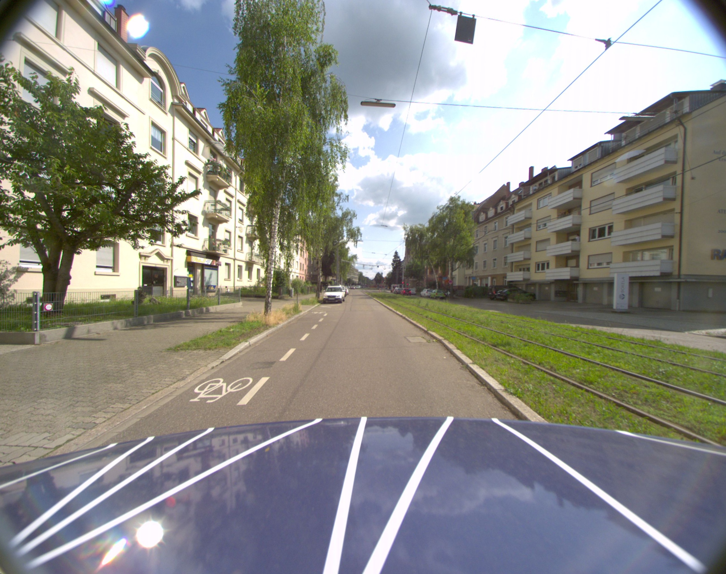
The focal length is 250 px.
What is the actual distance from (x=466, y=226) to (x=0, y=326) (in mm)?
39844

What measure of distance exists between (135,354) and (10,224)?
538 centimetres

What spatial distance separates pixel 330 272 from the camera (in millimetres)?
75744

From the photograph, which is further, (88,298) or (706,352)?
(88,298)

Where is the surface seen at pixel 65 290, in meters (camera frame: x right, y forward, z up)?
(-8.95, 7.62, -0.03)

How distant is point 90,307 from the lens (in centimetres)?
1021

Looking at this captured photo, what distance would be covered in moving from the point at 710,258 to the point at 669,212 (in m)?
4.27

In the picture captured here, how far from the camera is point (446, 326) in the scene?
33.7ft

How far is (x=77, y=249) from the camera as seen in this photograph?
7659 mm

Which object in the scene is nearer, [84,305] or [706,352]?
[706,352]

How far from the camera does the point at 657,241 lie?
20.4 m

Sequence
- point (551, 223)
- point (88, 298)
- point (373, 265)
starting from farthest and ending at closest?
point (373, 265) > point (551, 223) > point (88, 298)

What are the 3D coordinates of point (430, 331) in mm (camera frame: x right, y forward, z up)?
(2208, 8491, -1376)

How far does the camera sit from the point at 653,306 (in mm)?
20882

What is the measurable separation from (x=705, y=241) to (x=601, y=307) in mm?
7624

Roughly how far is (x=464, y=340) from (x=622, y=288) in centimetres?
1896

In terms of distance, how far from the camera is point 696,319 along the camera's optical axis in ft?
50.8

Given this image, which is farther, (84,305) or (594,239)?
(594,239)

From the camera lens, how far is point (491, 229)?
149 ft

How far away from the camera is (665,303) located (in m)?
20.1

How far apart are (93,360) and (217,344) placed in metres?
2.24

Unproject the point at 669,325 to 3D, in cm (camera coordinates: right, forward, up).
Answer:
(1587, 1324, -183)

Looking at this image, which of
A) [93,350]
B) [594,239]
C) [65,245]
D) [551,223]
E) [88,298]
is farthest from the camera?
[551,223]
